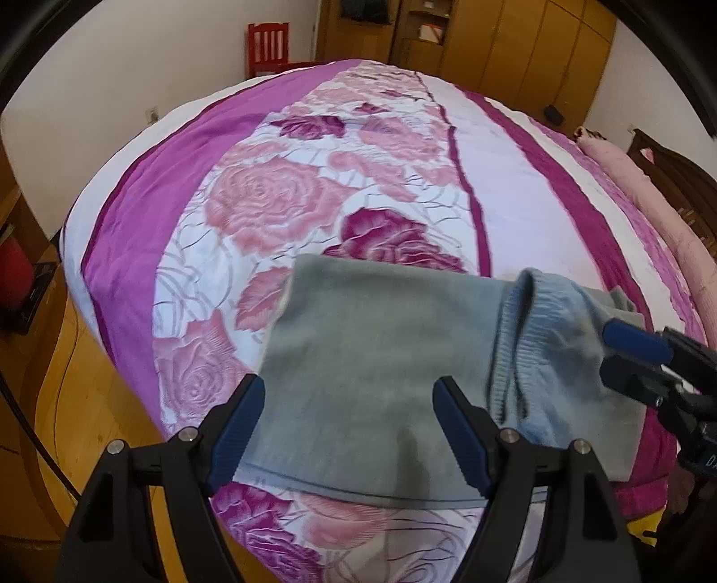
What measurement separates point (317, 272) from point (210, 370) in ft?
0.310

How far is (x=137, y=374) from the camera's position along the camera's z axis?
202 millimetres

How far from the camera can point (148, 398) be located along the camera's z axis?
0.197 meters

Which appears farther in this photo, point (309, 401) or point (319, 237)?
point (319, 237)

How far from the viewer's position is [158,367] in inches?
6.88

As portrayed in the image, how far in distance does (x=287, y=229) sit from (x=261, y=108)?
0.268 metres

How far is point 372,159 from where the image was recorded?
0.275 meters

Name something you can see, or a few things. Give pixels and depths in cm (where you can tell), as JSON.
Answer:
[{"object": "bed", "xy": [278, 202], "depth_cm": 21.7}, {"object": "pink pillow", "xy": [649, 202]}, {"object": "red chair", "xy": [269, 47]}]

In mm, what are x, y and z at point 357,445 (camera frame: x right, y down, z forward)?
(6, 73, 131)

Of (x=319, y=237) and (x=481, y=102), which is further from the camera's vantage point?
(x=481, y=102)

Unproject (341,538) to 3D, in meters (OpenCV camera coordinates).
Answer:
(-0.002, 0.115, 0.099)

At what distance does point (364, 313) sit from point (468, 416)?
10.3cm

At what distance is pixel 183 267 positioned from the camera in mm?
178

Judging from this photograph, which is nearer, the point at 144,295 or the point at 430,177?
the point at 144,295

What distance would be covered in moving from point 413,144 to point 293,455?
37.8 cm

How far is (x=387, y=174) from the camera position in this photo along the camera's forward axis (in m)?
0.259

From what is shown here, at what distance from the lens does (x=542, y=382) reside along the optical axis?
159mm

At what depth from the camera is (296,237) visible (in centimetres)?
20.0
